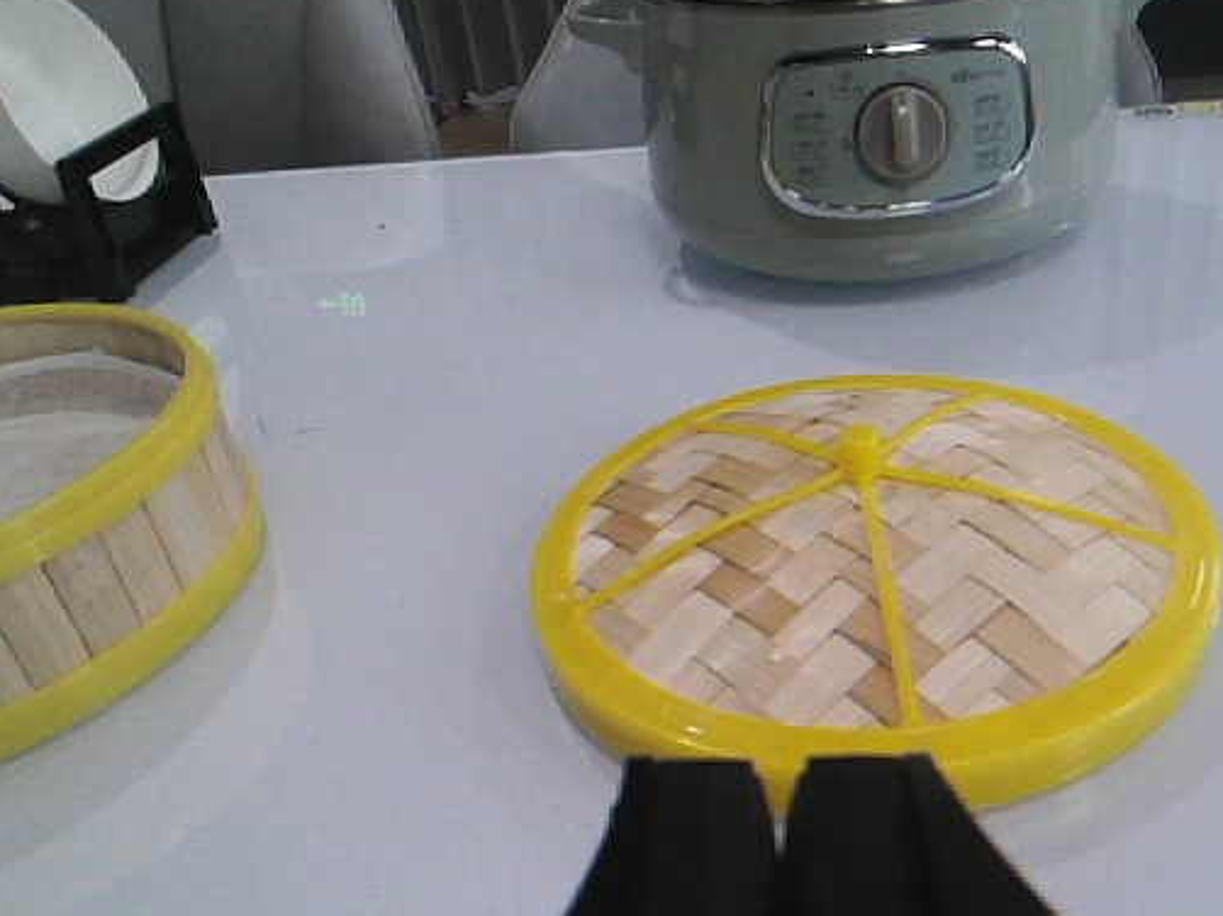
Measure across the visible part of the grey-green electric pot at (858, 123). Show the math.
Physical size ≈ 22.7 cm
Edges: (646, 123), (1112, 123)
Size in pixels = 1112 - 646 = 466 px
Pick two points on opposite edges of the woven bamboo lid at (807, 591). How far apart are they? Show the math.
Physical size ≈ 20.7 cm
Edges: (534, 591), (1219, 591)
Size in pixels = 1219 - 534 = 685 px
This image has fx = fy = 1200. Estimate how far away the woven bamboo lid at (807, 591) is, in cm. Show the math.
Depth = focal length * physical size / size in pixels = 1200 * 20.7 / 685 = 36.3 cm
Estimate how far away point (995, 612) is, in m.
0.34
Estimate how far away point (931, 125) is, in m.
0.52
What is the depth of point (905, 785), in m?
0.11
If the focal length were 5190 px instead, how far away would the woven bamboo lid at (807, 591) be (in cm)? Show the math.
Depth = focal length * physical size / size in pixels = 5190 * 20.7 / 685 = 156.8 cm
